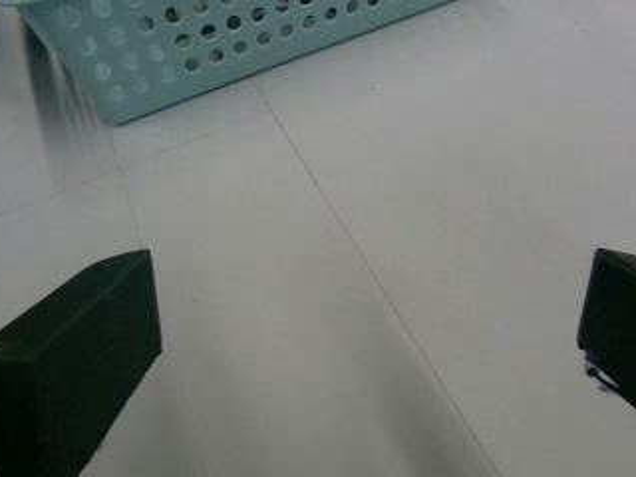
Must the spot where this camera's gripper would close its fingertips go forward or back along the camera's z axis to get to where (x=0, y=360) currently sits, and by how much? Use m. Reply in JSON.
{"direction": "back", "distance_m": 0.056}

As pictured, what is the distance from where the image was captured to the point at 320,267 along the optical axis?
0.19 meters

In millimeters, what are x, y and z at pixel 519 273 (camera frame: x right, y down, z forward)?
(86, 15, 182)

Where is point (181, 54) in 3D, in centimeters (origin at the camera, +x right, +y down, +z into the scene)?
(-7.5, -10.2, 23.9)

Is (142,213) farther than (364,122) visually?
No

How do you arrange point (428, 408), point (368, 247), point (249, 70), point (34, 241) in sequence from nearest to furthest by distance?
point (428, 408)
point (368, 247)
point (34, 241)
point (249, 70)

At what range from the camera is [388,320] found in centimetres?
17.7

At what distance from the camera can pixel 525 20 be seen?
0.918 ft

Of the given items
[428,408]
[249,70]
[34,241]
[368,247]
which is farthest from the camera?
[249,70]

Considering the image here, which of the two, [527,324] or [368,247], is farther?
[368,247]

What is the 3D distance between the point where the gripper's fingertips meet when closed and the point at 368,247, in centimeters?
8.6

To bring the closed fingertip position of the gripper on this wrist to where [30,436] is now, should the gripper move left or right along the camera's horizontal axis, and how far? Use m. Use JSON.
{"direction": "left", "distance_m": 0.049}

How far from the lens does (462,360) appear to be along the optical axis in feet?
0.54

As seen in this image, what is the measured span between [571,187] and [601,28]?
0.460ft

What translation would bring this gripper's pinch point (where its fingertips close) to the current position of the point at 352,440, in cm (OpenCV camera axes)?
(0.1, 6.4, 4.2)

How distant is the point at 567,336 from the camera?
0.17 meters

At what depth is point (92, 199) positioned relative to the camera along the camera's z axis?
0.23m

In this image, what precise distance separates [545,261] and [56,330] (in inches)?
7.19

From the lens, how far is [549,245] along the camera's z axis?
7.41 inches

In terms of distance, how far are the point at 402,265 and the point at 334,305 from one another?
0.04m

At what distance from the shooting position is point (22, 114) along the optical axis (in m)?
0.27

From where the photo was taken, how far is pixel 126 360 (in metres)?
0.08

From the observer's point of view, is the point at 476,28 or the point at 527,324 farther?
the point at 476,28

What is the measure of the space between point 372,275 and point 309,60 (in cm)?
15.9

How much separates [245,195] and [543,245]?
0.14m

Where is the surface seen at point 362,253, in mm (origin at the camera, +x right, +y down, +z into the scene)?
(20, 7, 195)
